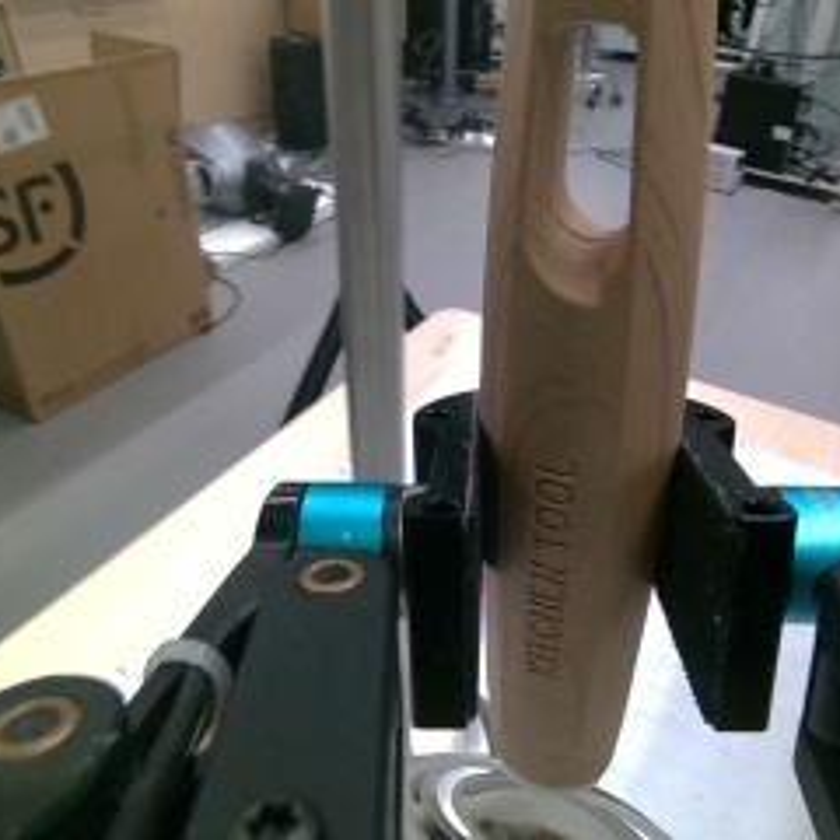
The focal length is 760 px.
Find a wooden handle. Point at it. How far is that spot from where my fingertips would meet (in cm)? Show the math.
Where the fingertips would meet: at (558, 470), depth ≈ 11.4 cm
Wooden handle: at (589, 288), depth ≈ 8.3 cm
Forward = object depth - fingertip depth = 8.3 - 11.4 = -3.1 cm
Right of the fingertips ≈ 0.1 cm
Down from the fingertips ≈ -2.2 cm
Distance = √(forward² + right² + down²) = √((-3.1)² + 0.1² + (-2.2)²) = 3.8 cm
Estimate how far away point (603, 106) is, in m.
3.799
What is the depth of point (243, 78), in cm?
287.8
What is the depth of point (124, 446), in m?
1.534
